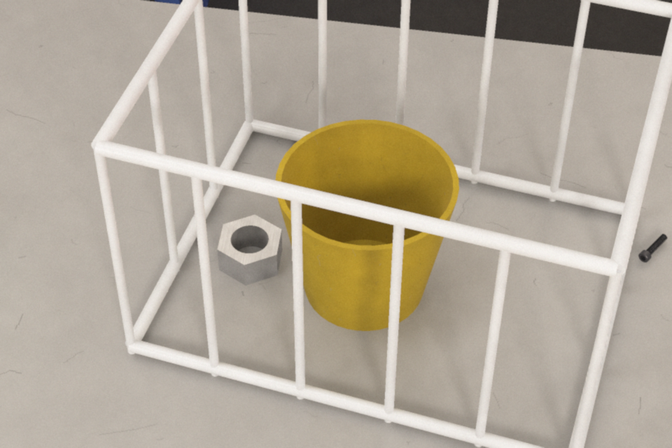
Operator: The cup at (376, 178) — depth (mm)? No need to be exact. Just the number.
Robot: 742
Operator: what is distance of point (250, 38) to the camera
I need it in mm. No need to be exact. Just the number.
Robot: 892
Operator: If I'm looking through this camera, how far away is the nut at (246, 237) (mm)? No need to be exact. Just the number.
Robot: 764
